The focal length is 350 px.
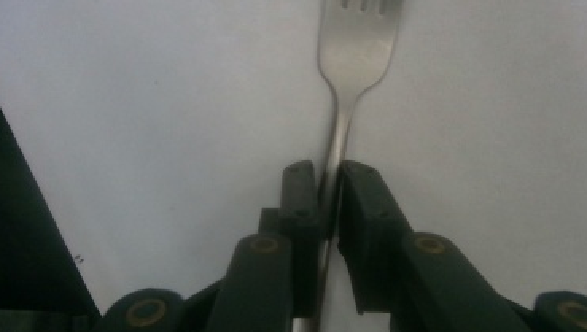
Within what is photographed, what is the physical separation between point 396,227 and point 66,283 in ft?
0.571

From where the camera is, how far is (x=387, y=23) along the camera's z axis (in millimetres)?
111

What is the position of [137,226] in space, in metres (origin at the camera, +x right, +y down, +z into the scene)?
(-0.051, 0.020, 0.114)

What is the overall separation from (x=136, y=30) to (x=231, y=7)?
0.108 ft

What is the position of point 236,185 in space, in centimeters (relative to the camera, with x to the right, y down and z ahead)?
(-1.9, 0.6, 11.3)

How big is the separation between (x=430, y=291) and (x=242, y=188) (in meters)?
0.071

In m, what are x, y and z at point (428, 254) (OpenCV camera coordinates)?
(0.025, 0.017, 0.064)

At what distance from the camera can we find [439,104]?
0.111 m

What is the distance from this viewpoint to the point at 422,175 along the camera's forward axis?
0.111 meters

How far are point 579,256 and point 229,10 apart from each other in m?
0.138

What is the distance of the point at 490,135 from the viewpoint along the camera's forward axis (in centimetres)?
11.0

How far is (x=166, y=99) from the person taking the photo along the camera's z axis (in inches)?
4.50

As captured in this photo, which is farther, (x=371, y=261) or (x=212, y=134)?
(x=212, y=134)

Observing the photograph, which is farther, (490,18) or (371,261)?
(490,18)

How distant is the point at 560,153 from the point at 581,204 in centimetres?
1.8

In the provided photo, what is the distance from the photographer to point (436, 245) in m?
0.067

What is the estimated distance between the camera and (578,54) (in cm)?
10.9

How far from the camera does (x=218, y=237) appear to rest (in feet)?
0.371

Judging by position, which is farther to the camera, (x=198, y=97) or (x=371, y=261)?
(x=198, y=97)

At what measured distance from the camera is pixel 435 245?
0.220 feet

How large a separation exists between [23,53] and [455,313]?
0.477ft
